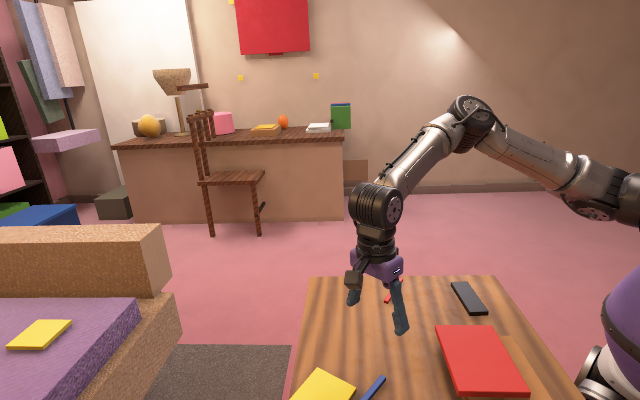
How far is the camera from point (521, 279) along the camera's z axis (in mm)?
2121

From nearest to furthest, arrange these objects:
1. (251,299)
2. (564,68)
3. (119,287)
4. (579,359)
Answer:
(119,287) < (579,359) < (251,299) < (564,68)

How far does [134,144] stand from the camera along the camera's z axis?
116.13 inches

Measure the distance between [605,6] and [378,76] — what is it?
199.8cm

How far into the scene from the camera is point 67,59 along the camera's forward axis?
3.280 m

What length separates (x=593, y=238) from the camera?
2.556 m

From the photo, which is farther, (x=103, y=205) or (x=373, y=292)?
(x=103, y=205)

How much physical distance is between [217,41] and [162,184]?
4.760 feet

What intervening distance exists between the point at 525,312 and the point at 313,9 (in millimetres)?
2908

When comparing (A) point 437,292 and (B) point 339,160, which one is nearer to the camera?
(A) point 437,292

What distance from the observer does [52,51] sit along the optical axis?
3146 millimetres

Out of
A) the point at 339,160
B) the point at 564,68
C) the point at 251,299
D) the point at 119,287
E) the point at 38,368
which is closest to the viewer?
the point at 38,368

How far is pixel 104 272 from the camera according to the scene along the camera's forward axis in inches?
45.31

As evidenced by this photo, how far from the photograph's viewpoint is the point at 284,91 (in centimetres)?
340.6

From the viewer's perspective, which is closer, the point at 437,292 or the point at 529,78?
the point at 437,292

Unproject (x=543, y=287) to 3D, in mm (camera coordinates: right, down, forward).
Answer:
(1317, 516, 2035)

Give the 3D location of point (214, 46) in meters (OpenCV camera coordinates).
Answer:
(-1.009, -1.469, 3.304)

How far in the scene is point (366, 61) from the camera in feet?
10.705

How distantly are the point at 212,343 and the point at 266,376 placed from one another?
0.380 m

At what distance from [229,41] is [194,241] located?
1.905 m

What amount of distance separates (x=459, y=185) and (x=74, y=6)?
13.551 ft

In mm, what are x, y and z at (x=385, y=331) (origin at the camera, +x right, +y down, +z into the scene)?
(165, 331, 868)

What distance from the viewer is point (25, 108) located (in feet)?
11.350
